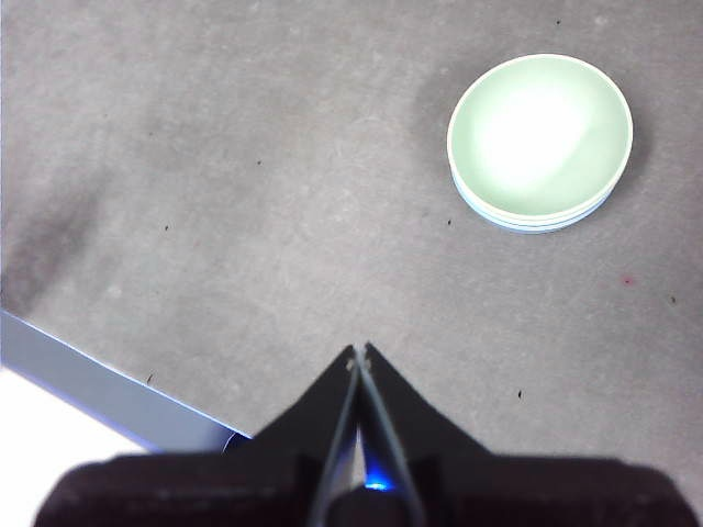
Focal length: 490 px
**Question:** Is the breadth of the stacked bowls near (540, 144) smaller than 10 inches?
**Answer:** yes

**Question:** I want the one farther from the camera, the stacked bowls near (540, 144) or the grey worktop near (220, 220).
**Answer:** the grey worktop

